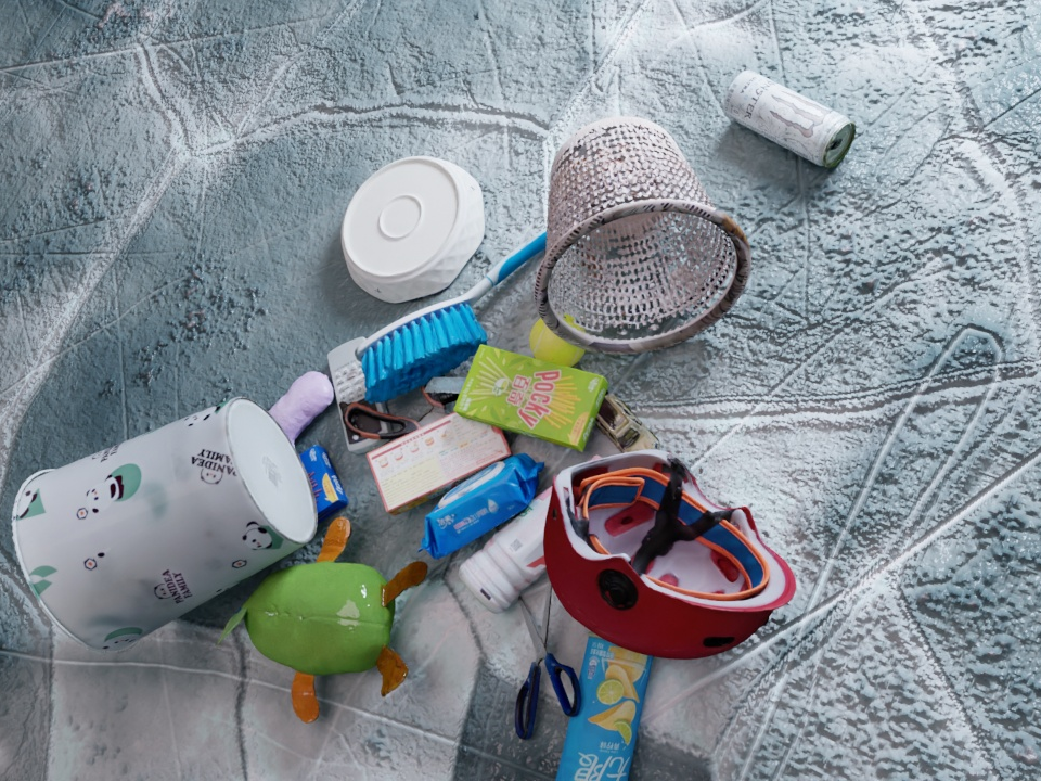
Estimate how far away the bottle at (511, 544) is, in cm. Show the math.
Opposite edges: (458, 576), (552, 492)
Real size across the view ≈ 13.5 cm
Apparent size = sqrt((552 - 458)^2 + (576 - 492)^2) = 126 px
Focal length ≈ 1000 px
Distance from the camera = focal length * real size / apparent size = 1000 * 13.5 / 126 = 107.1 cm
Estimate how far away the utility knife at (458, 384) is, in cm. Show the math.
Opposite edges: (428, 382), (604, 381)
Real size across the view ≈ 20.2 cm
Apparent size = sqrt((604 - 428)^2 + (382 - 381)^2) = 176 px
Distance from the camera = focal length * real size / apparent size = 1000 * 20.2 / 176 = 114.8 cm
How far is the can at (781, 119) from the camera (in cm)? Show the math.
Opposite edges: (729, 86), (848, 149)
Real size across the view ≈ 15.2 cm
Apparent size = sqrt((848 - 729)^2 + (149 - 86)^2) = 135 px
Distance from the camera = focal length * real size / apparent size = 1000 * 15.2 / 135 = 112.6 cm
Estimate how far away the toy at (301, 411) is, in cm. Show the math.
Opposite edges: (327, 376), (280, 428)
Real size across the view ≈ 8.9 cm
Apparent size = sqrt((327 - 280)^2 + (428 - 376)^2) = 70 px
Distance from the camera = focal length * real size / apparent size = 1000 * 8.9 / 70 = 127.1 cm
